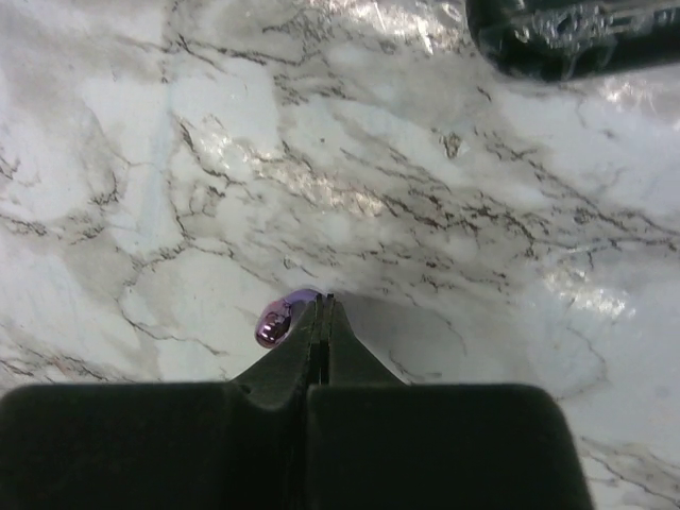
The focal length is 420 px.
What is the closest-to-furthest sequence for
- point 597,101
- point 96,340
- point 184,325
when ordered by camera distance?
point 597,101, point 184,325, point 96,340

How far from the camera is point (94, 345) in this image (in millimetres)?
208

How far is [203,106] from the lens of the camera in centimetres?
14.1

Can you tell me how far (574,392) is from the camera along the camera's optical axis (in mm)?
136

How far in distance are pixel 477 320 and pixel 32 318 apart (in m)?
0.222

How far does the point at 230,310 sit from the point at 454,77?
11.9 cm

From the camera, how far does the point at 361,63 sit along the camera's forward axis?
0.395 ft

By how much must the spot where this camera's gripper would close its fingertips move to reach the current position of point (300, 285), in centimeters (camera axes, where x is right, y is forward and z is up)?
(-1.0, 0.6, 0.9)

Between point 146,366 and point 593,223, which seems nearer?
point 593,223

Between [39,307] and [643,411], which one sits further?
[39,307]

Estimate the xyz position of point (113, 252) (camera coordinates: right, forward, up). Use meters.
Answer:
(-0.100, 0.180, 0.002)

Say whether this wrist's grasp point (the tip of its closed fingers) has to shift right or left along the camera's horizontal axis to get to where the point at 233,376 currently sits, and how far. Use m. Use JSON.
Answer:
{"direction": "left", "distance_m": 0.042}

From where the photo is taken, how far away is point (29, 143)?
17.3 centimetres

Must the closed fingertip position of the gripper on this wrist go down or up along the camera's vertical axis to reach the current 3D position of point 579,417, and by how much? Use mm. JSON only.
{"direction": "down", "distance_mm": 34}

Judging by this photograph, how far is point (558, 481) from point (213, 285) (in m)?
0.155

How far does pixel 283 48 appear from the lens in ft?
0.413

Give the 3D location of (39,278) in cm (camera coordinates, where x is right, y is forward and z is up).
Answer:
(-14.9, 20.3, -1.1)

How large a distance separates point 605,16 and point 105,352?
0.761 feet

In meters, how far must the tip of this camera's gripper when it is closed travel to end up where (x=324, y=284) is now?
0.010

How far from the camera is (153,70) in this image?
0.467 ft

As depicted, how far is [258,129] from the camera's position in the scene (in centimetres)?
13.8

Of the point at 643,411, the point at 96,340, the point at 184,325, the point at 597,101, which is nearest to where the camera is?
the point at 597,101

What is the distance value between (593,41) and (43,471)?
0.352ft

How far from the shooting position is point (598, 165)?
11.1cm

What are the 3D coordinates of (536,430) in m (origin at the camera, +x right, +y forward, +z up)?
(0.015, 0.031, -0.013)

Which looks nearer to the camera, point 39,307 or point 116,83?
point 116,83

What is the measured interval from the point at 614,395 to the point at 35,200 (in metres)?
0.240
